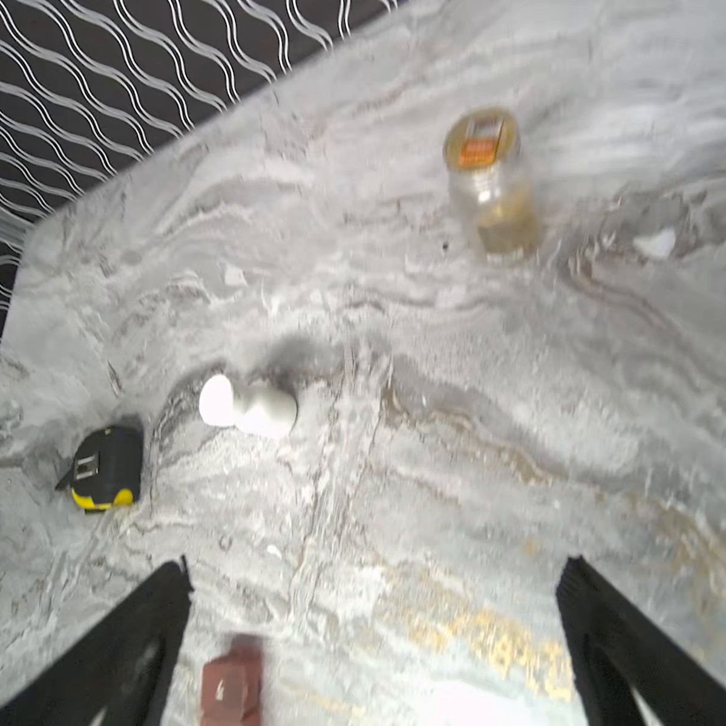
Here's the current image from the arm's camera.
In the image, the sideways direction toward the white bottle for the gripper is left.
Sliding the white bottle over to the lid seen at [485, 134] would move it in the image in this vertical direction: up.
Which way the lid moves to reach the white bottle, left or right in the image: left.
